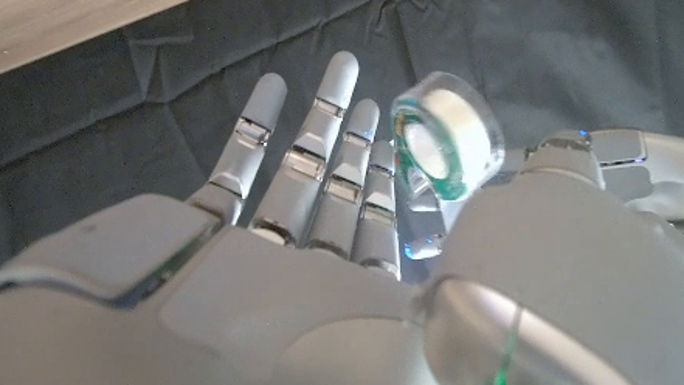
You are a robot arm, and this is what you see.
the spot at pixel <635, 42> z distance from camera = 545 millimetres
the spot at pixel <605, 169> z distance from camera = 221 millimetres
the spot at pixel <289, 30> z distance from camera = 528 millimetres
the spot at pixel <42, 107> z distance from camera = 533 millimetres
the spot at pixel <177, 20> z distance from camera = 513 millimetres
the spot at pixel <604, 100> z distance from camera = 569 millimetres
